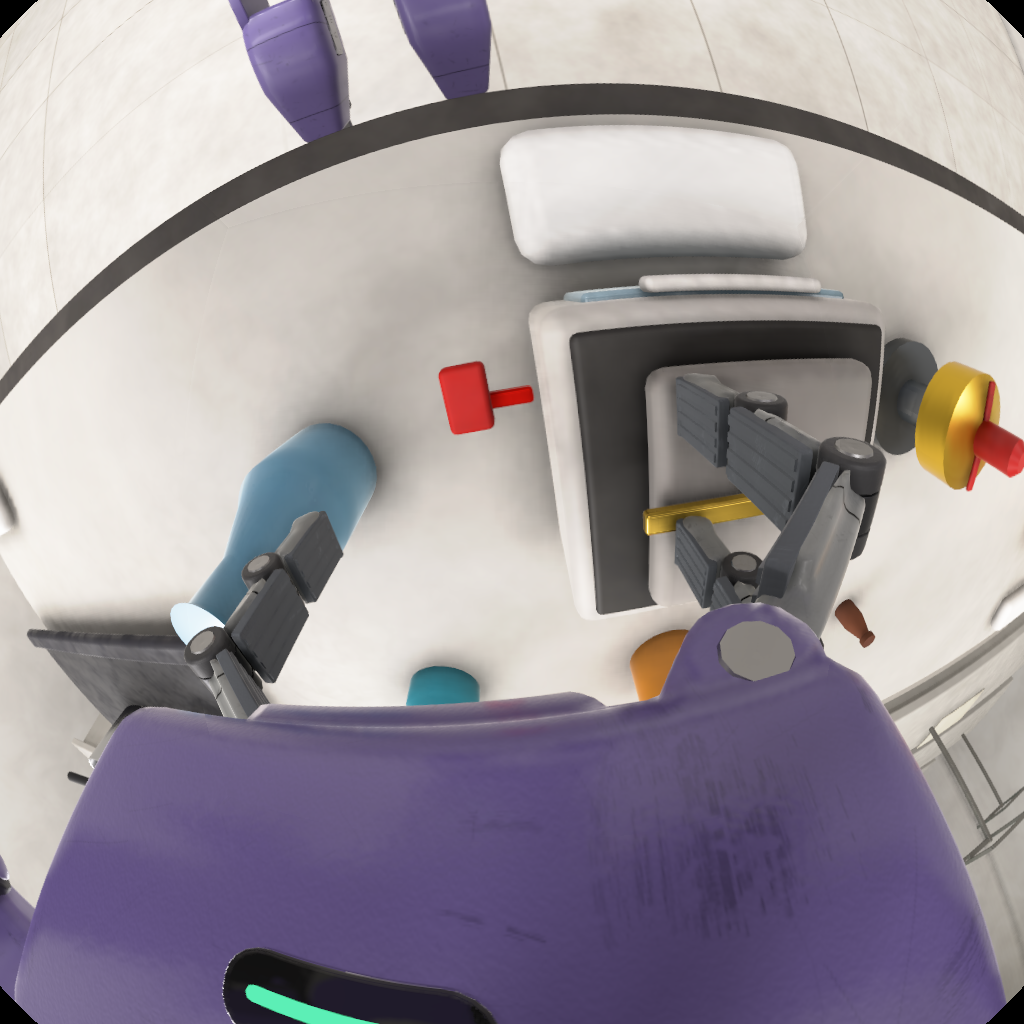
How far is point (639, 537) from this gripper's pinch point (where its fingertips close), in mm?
75

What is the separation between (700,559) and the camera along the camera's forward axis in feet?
0.43

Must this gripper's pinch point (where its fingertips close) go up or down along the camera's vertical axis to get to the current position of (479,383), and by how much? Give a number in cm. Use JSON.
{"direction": "up", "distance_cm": 5.5}

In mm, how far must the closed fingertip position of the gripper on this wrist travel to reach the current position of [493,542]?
158

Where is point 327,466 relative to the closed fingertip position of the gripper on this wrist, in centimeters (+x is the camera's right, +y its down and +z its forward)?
(-9.6, -2.3, 6.7)

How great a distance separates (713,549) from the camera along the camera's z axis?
0.13m

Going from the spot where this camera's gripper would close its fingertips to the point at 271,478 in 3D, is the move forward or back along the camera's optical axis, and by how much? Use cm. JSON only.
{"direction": "forward", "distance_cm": 4.5}

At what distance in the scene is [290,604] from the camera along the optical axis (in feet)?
0.38

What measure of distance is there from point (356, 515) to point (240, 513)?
7.0 centimetres

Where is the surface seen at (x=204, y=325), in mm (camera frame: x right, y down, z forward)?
(-211, -128, 215)

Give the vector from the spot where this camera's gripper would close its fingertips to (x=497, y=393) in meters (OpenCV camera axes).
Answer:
(-0.002, -0.052, 0.042)

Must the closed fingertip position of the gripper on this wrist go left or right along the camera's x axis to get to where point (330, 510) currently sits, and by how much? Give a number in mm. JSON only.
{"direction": "left", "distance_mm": 90}

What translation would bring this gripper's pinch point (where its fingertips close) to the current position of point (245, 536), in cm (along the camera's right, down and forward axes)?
(-11.9, 1.4, 2.1)

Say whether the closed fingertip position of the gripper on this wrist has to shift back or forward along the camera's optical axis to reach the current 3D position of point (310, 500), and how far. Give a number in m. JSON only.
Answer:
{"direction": "forward", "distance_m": 0.050}

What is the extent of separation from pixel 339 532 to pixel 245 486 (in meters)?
0.06

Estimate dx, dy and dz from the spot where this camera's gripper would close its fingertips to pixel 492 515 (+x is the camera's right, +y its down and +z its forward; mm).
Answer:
(-9, 5, 145)

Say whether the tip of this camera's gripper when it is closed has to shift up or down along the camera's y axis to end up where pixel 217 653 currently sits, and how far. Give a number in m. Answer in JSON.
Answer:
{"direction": "down", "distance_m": 0.038}

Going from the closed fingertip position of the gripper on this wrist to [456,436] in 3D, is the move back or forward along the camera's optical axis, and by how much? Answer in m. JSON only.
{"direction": "forward", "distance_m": 0.116}

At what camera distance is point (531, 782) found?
0.03m

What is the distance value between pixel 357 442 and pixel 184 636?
0.525 feet
